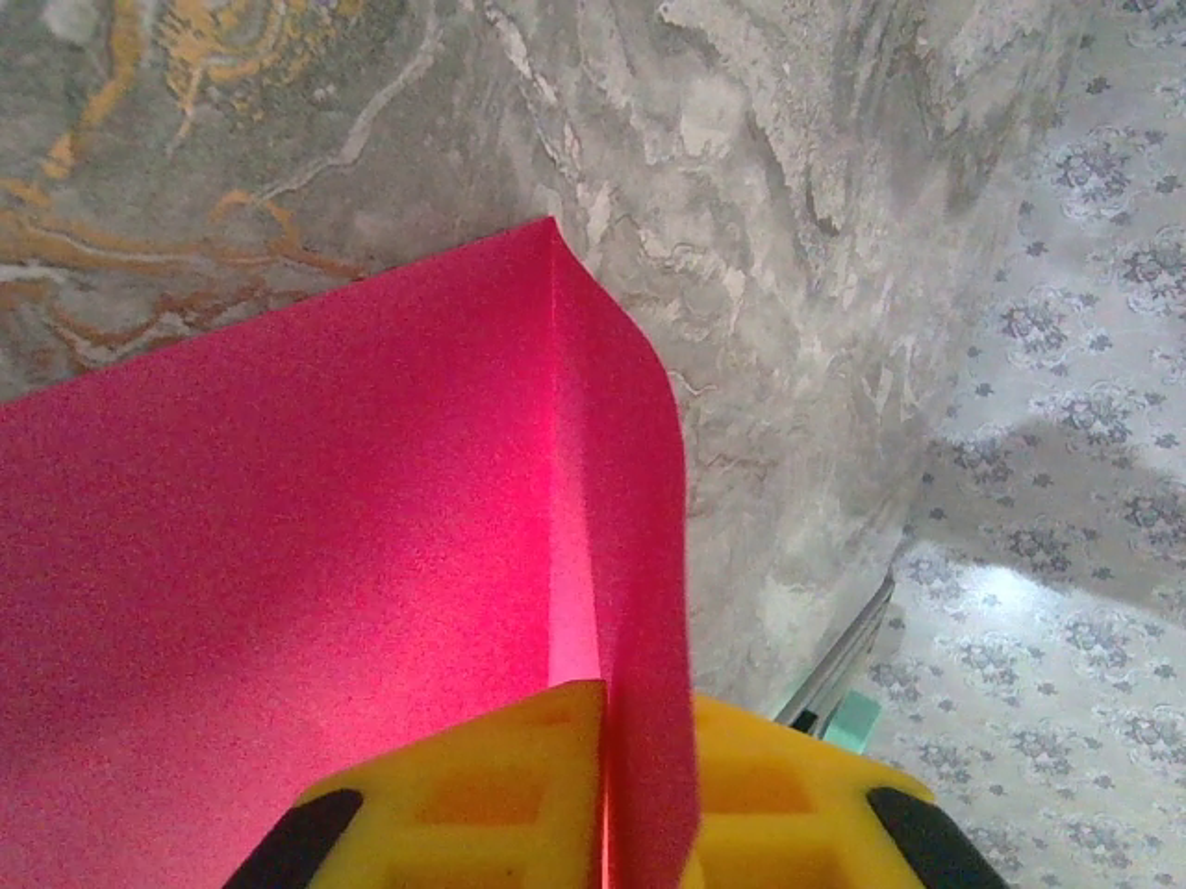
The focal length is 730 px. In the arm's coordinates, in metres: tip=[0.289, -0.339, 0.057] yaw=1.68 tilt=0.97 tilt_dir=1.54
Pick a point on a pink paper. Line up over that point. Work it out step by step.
Pink paper: at (319, 532)
Going straight down, the gripper lands at: (424, 607)
Error right in the image ≈ -0.012 m
Error up in the image ≈ 0.021 m
Image right, in the arm's axes = (cos(yaw), sin(yaw)) = (cos(1.68), sin(1.68)) = (-0.109, 0.994)
Image up, in the arm's axes = (-sin(yaw), cos(yaw)) = (-0.994, -0.109)
Move = error right × image right + error up × image up = -0.012 × (-0.109, 0.994) + 0.021 × (-0.994, -0.109) = (-0.020, -0.014) m
Target = tip + move = (0.289, -0.339) + (-0.020, -0.014) = (0.269, -0.353) m
Length of the move = √((-0.020)² + (-0.014)²) = 0.024 m
Lined up before the move (within 0.02 m)? 0.024 ≥ 0.02, so no
